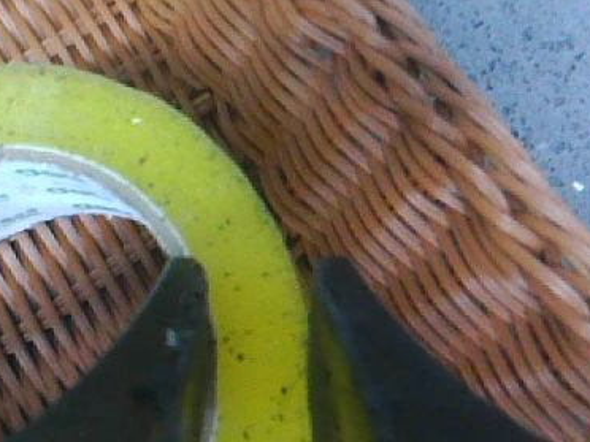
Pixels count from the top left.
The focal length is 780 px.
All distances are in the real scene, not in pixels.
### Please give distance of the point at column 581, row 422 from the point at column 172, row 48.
The point at column 172, row 48 lies at a distance from the point at column 581, row 422 of about 12.8 centimetres.

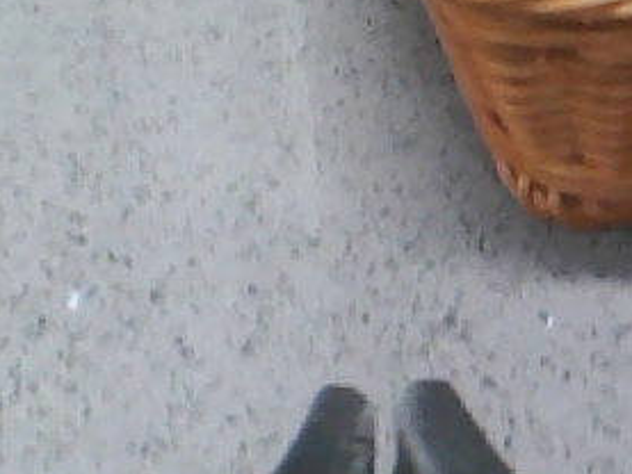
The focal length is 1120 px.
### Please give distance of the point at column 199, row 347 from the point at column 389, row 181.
The point at column 389, row 181 lies at a distance from the point at column 199, row 347 of about 6.4 centimetres.

